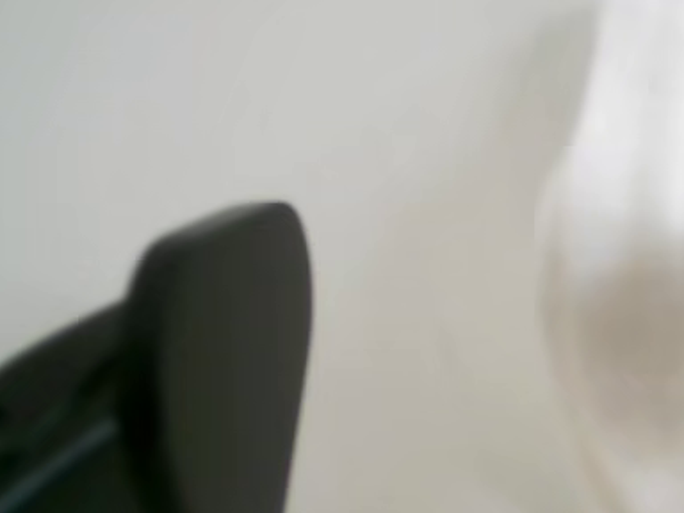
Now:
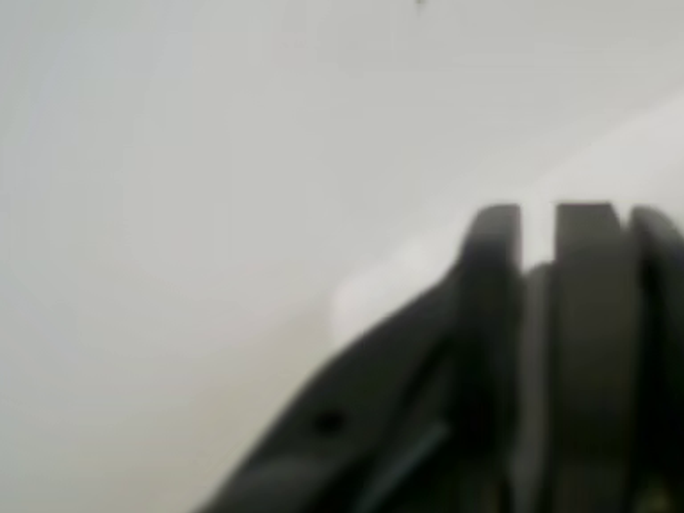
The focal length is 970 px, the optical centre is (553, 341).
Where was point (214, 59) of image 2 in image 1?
[386, 306]
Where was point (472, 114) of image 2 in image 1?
[632, 412]
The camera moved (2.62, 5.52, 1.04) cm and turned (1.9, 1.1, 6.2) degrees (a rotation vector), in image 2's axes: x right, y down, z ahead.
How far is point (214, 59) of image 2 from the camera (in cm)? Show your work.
In image 1: (386, 306)
Lens distortion: small
Corrected for the turn = (386, 306) rotated by (-1.9, -1.1, -6.2) degrees = (366, 357)
Parallax in y = 357 - 59 = 298 px
Pixels from centre = 357 - 341 = 16 px
Depth = (focal length * move down - pixels from centre * move ahead) / parallax = (970 * 5.52 - 16 * 1.04) / 298 = (5354.4 - 16.64) / 298 = 5337.76 / 298 = 17.9 cm
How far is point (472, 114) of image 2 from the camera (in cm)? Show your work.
In image 1: (632, 412)
Lens distortion: small
Corrected for the turn = (632, 412) rotated by (-1.9, -1.1, -6.2) degrees = (622, 436)
Parallax in y = 436 - 114 = 322 px
Pixels from centre = 436 - 341 = 95 px
Depth = (focal length * move down - pixels from centre * move ahead) / parallax = (970 * 5.52 - 95 * 1.04) / 322 = (5354.4 - 98.8) / 322 = 5255.6 / 322 = 16.3 cm
